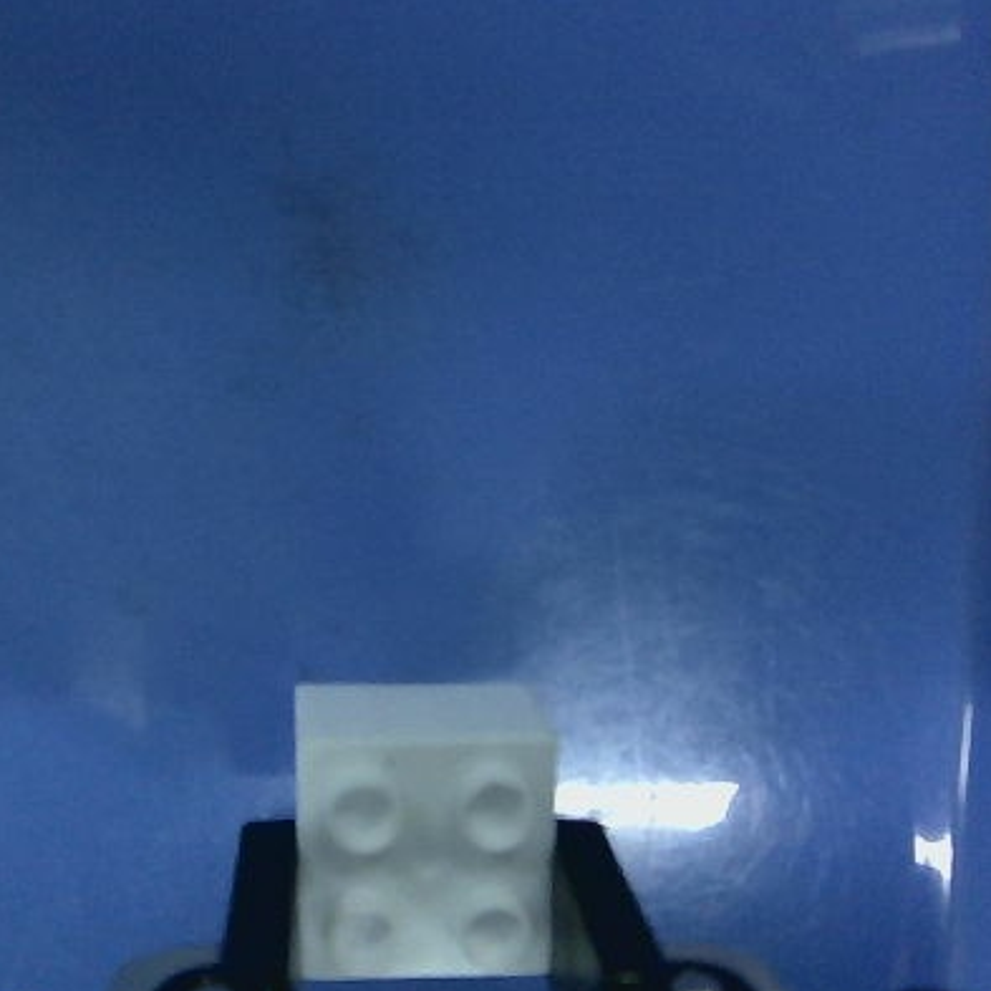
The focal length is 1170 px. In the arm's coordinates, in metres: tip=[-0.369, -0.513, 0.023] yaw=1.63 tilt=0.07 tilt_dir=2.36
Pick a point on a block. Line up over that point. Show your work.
Block: at (422, 780)
Where the gripper would land: (432, 883)
Gap right in the image ≈ -0.003 m
Gap up in the image ≈ 0.019 m
Image right, in the arm's axes = (cos(yaw), sin(yaw)) = (cos(1.63), sin(1.63)) = (-0.059, 0.998)
Image up, in the arm's axes = (-sin(yaw), cos(yaw)) = (-0.998, -0.059)
Move = gap right * image right + gap up * image up = -0.003 * (-0.059, 0.998) + 0.019 * (-0.998, -0.059) = (-0.019, -0.004) m
New position = tip + move = (-0.369, -0.513) + (-0.019, -0.004) = (-0.388, -0.517) m
Length of the move = sqrt((-0.019)^2 + (-0.004)^2) = 0.019 m
Lined up before the move (within 0.02 m)? 0.019 < 0.02, so yes
